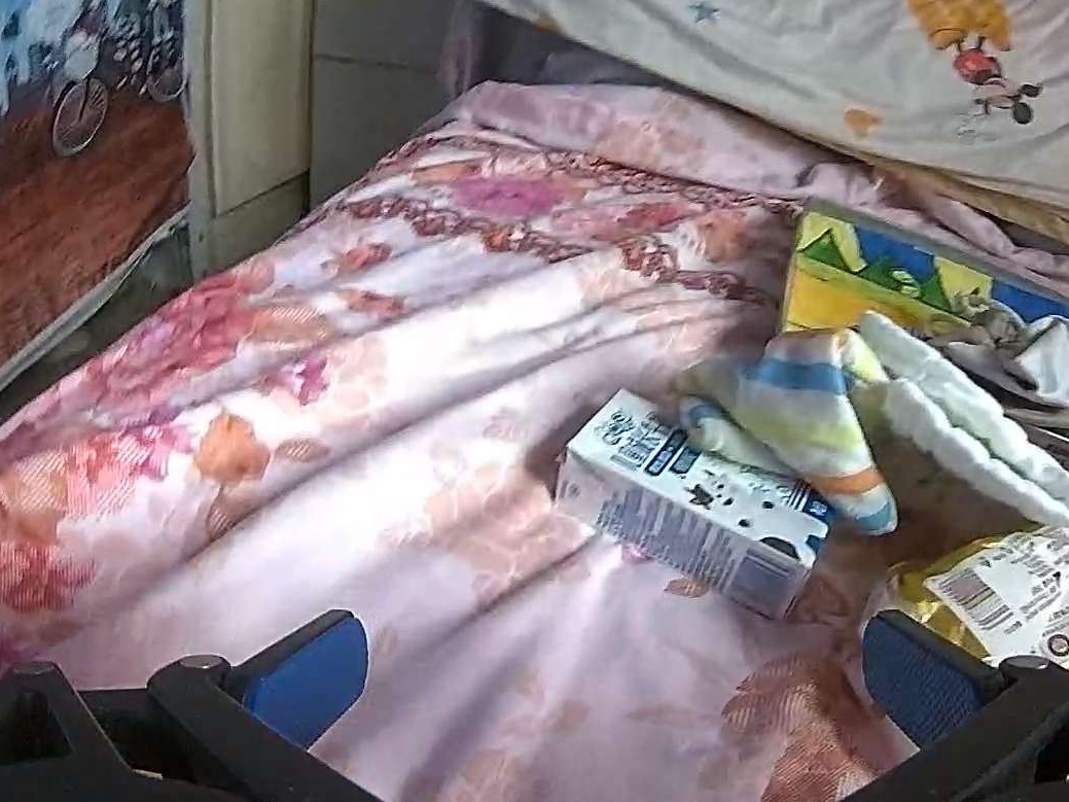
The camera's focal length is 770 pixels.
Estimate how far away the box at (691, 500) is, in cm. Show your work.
Actual span ≈ 11.3 cm
Opposite edges: (573, 439), (812, 564)
Span in pixels = √((812 − 573)² + (564 − 439)²) = 270 px
Distance from the camera = focal length × actual span / span in pixels = 770 × 11.3 / 270 = 32.2 cm
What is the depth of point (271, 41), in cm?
100.9
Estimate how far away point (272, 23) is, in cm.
99.1
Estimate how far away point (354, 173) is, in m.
1.23
